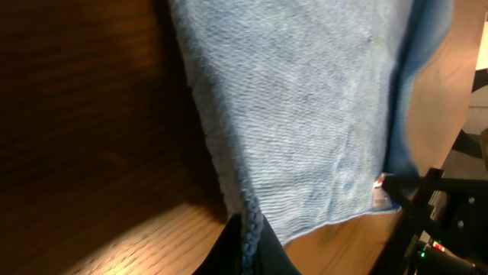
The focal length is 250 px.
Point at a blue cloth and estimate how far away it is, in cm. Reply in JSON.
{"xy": [303, 66], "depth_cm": 13.4}
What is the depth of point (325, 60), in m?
0.147
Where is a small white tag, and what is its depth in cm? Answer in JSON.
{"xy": [382, 202], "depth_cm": 23.8}
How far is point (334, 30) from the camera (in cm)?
14.7
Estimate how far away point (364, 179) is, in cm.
21.3
